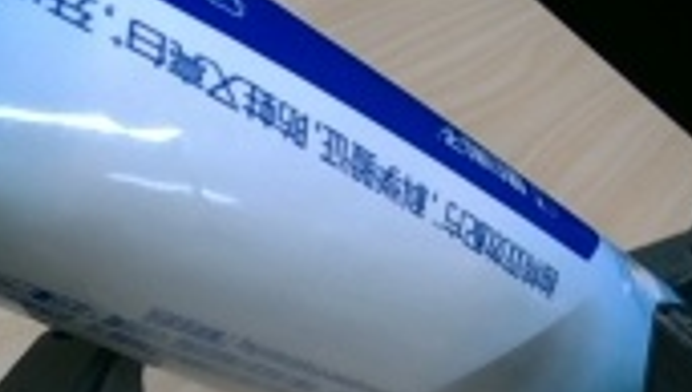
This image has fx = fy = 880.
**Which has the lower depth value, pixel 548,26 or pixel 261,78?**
Pixel 261,78

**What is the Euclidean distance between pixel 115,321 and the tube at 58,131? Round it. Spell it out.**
Two centimetres

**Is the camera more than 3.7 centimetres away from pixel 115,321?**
Yes

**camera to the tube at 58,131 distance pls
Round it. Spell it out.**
Eight centimetres

